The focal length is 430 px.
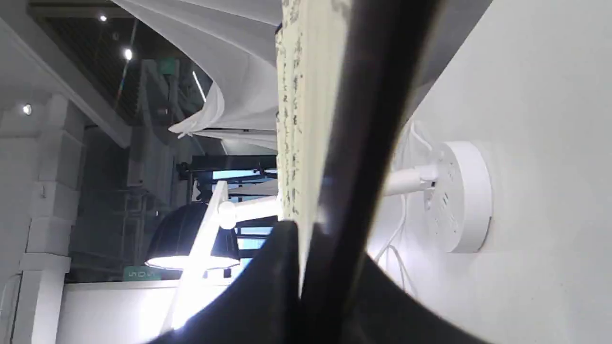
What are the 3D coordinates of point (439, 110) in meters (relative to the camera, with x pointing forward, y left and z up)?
(0.646, -0.194, 0.055)

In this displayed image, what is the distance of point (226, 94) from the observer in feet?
7.187

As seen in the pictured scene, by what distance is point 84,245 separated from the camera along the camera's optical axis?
394.2cm

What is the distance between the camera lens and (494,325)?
0.491 metres

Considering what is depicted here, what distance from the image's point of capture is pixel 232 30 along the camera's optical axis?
177.1 centimetres

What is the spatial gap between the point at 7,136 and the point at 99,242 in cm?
123.9

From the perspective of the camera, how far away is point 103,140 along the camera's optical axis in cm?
433.1

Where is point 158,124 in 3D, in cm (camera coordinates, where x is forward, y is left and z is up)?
(531.2, 184.2, 27.7)

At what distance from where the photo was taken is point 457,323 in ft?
1.942

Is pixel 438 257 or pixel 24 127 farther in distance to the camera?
pixel 24 127

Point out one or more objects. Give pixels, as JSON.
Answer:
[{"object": "fan", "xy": [296, 120]}]

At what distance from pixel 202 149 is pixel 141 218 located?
1.846 metres

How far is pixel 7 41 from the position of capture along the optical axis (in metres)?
3.141

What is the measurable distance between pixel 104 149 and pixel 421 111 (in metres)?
4.258

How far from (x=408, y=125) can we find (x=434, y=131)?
12.5 cm

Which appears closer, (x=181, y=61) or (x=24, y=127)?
(x=24, y=127)

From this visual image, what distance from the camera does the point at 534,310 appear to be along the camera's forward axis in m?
0.413

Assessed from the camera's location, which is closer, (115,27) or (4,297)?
(4,297)
